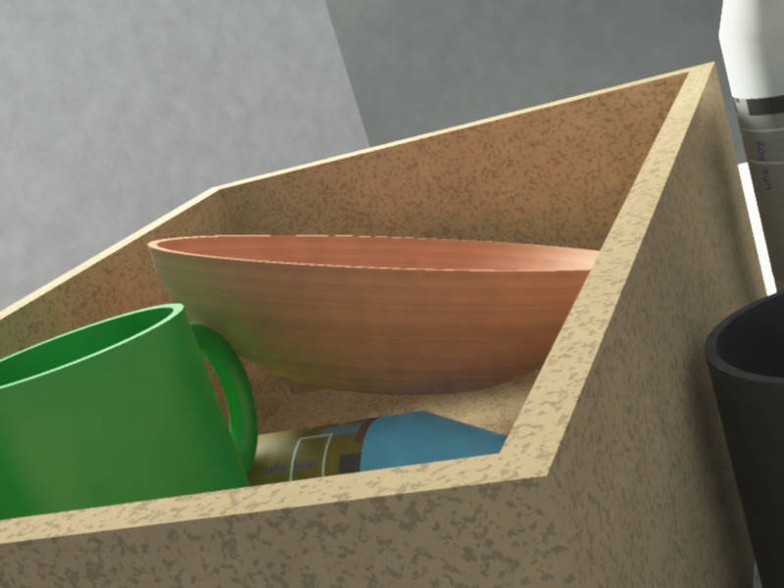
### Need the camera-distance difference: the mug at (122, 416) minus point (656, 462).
Looks like 0.070 metres.

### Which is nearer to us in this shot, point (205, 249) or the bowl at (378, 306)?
The bowl at (378, 306), it seems.

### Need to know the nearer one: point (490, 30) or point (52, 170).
The nearer one is point (490, 30).

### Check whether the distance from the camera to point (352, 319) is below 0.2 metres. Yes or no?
No

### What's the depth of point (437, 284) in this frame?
0.366 metres or so.

